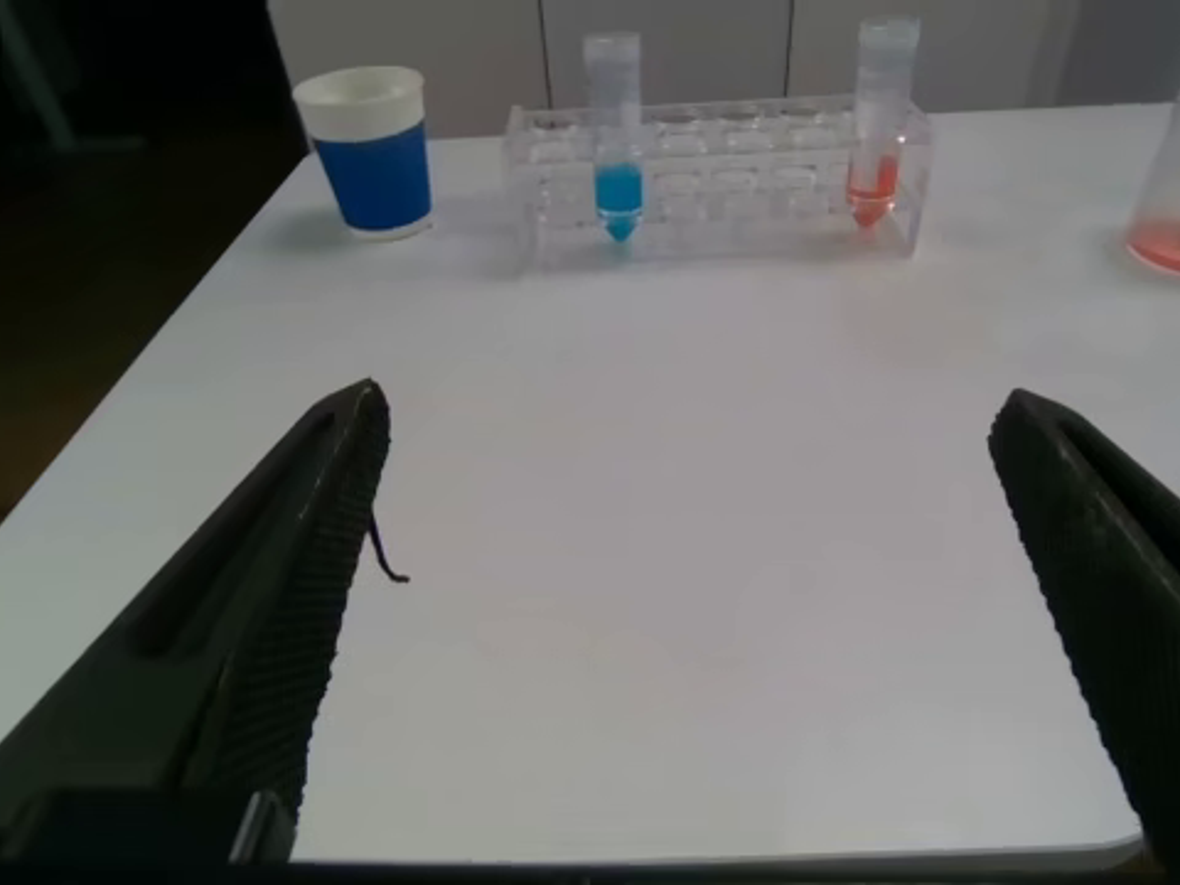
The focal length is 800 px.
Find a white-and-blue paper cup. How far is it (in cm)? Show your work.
Position in the image: (374, 163)
Endpoints: (356, 70), (368, 237)
Apparent size = √((368 - 356)² + (237 - 70)²) = 167 px
Physical size ≈ 10.6 cm
Distance = focal length × physical size / apparent size = 800 × 10.6 / 167 = 50.8 cm
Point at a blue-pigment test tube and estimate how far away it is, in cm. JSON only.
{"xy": [610, 47], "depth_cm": 41.9}
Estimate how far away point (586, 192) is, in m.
0.46
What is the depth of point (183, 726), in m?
0.07
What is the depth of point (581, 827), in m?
0.23
